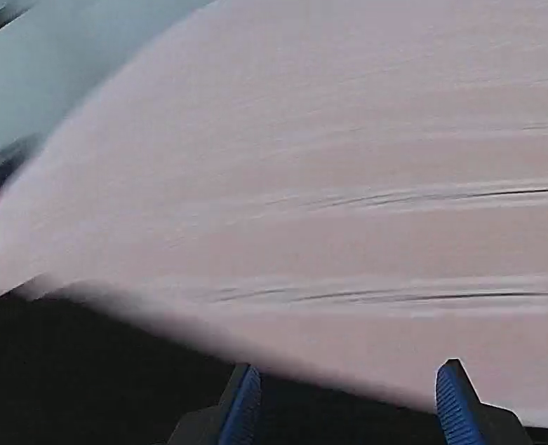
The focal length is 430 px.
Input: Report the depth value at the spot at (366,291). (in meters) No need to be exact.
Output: Roughly 0.26 meters from the viewpoint.
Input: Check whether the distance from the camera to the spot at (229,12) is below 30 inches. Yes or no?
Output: no
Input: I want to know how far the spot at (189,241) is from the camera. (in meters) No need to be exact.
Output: I'd say 0.38 meters.
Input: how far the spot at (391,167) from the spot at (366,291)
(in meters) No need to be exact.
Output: About 0.12 meters, straight-line.
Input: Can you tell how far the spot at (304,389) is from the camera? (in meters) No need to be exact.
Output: The spot at (304,389) sits about 0.23 meters away.
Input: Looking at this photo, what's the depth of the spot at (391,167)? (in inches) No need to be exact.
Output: Around 14 inches.
